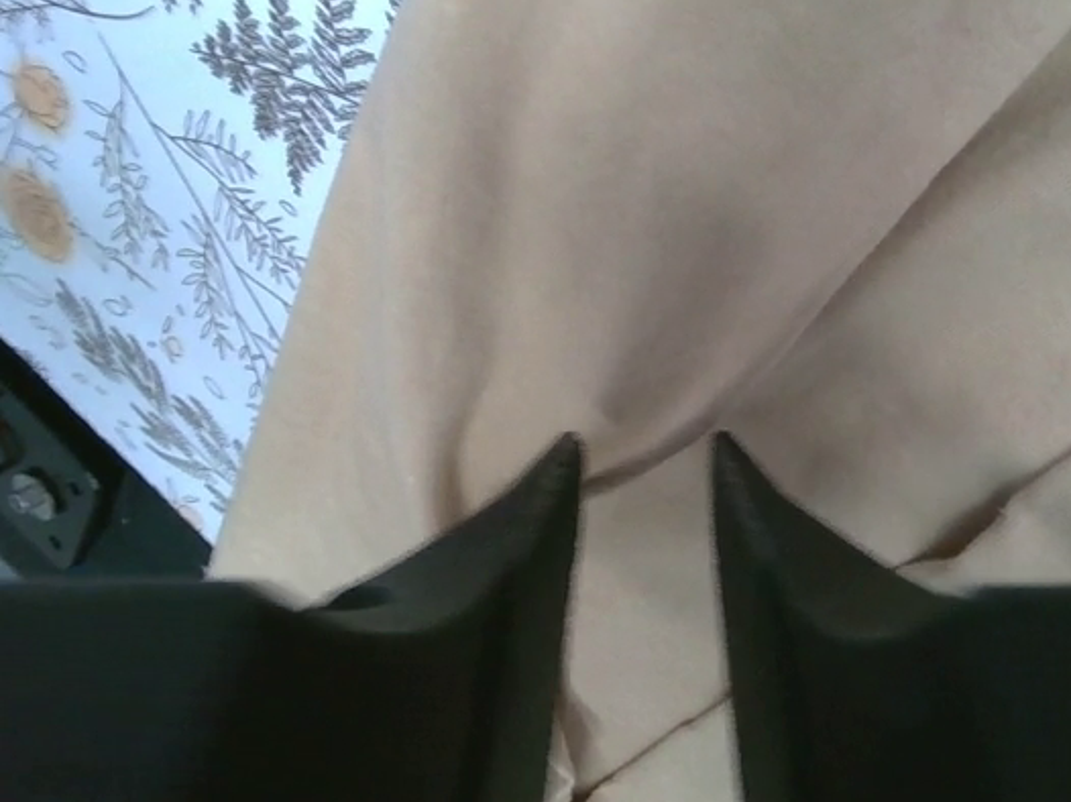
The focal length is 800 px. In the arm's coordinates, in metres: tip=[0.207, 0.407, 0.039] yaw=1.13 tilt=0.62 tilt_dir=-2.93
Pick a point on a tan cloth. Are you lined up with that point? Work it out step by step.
Tan cloth: pixel (880, 163)
Where the gripper would land, going straight down: (672, 418)
Gap right in the picture: about 0.035 m
Gap up in the picture: about 0.052 m
Picture right, in the arm's axes = (cos(yaw), sin(yaw)) = (cos(1.13), sin(1.13)) = (0.427, 0.904)
Picture up, in the arm's axes = (-sin(yaw), cos(yaw)) = (-0.904, 0.427)
Move = gap right * picture right + gap up * picture up = 0.035 * (0.427, 0.904) + 0.052 * (-0.904, 0.427) = (-0.032, 0.054) m
New position = tip + move = (0.207, 0.407) + (-0.032, 0.054) = (0.175, 0.461) m
Length of the move = sqrt((-0.032)^2 + 0.054^2) = 0.063 m
Lined up (within 0.02 m)? 0.063 >= 0.02, so no
